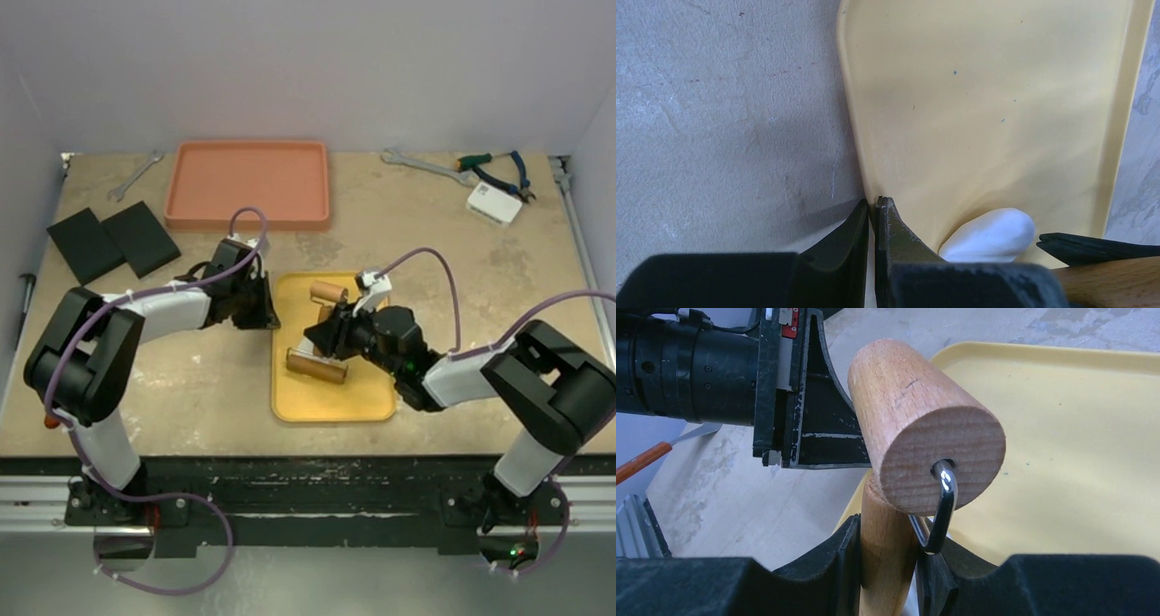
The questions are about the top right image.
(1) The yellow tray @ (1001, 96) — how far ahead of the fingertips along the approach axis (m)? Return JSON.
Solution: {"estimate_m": 0.058}
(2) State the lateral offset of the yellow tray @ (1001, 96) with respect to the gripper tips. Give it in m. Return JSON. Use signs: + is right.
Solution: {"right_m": 0.075}
